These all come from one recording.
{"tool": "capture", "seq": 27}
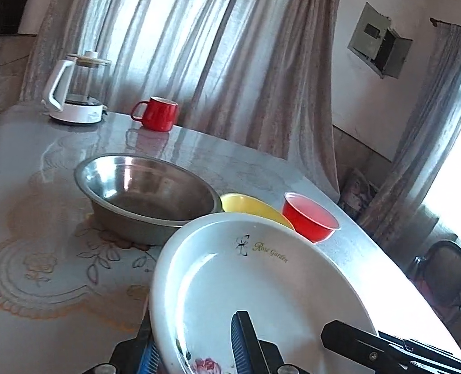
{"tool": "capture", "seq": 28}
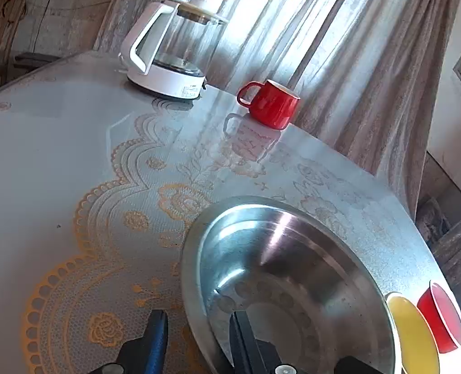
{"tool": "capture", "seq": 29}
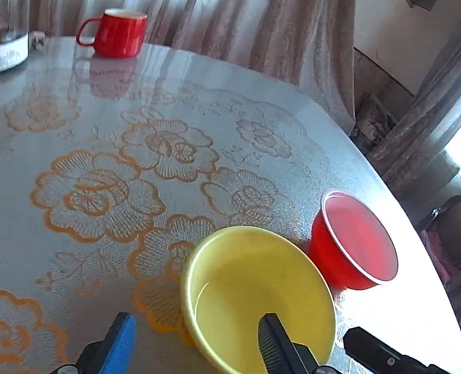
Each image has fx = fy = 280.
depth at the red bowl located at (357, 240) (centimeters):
29
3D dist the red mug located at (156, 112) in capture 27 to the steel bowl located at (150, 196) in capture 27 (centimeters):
43
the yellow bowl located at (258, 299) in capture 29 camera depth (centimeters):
20
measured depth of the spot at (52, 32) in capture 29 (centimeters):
114
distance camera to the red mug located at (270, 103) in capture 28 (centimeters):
55
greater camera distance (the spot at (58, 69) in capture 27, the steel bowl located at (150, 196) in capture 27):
spot at (58, 69) in capture 27
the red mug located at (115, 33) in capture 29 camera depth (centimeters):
40
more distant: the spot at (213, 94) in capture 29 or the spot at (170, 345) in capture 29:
spot at (213, 94) in capture 29
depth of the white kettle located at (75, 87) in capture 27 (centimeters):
55
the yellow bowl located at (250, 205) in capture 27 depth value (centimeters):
42
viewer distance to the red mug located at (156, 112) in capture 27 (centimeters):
71
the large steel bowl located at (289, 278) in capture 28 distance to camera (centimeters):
21
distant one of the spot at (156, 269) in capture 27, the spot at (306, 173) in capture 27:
spot at (306, 173) in capture 27
